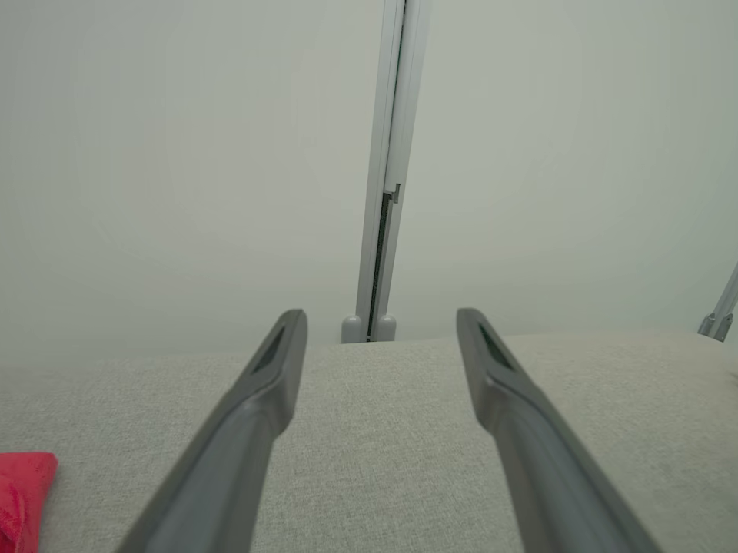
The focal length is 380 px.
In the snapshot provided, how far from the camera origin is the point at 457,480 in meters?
0.244

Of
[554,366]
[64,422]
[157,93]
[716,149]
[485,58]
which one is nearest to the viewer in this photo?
[64,422]

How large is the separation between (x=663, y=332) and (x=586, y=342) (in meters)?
0.171

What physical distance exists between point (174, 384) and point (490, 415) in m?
0.325

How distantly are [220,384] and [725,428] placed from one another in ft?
1.525

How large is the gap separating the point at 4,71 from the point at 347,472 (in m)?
0.651

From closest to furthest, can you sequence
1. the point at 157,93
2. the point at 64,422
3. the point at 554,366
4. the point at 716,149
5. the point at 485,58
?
the point at 64,422 < the point at 554,366 < the point at 157,93 < the point at 485,58 < the point at 716,149

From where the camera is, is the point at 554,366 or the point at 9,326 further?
the point at 9,326

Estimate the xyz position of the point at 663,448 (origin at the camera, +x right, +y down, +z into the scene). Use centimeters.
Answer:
(24.3, 14.2, 28.5)

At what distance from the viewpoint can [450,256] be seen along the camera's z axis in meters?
0.744

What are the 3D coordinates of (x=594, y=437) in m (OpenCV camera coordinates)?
(0.185, 0.133, 0.292)

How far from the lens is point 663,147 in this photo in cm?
75.7

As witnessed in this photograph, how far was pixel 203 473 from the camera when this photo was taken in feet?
0.196

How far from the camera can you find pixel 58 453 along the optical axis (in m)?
0.246

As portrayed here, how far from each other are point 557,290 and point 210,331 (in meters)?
0.734

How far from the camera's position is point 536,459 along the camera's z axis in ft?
0.198

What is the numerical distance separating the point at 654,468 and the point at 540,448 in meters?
0.302

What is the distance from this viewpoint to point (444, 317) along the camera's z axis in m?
0.798

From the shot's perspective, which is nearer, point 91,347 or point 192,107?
point 192,107

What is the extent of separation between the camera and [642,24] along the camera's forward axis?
2.142 feet

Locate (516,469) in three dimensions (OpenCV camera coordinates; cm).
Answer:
(2.6, 3.5, 6.4)

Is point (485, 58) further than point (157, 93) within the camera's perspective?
Yes

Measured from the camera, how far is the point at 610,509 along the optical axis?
5.0 cm
